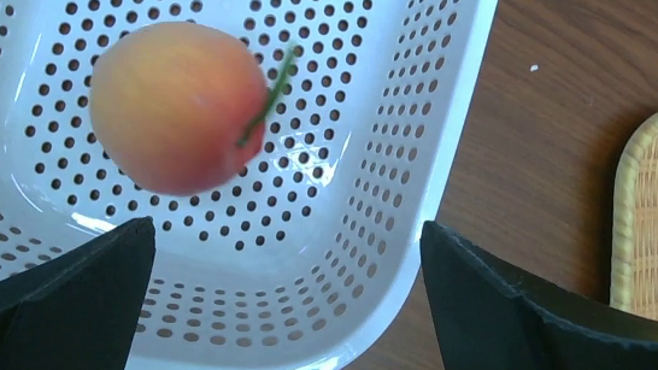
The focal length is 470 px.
How far am I from the white basket located at (x=426, y=101), measured at the fingertips, in cm? roughly 11 centimeters
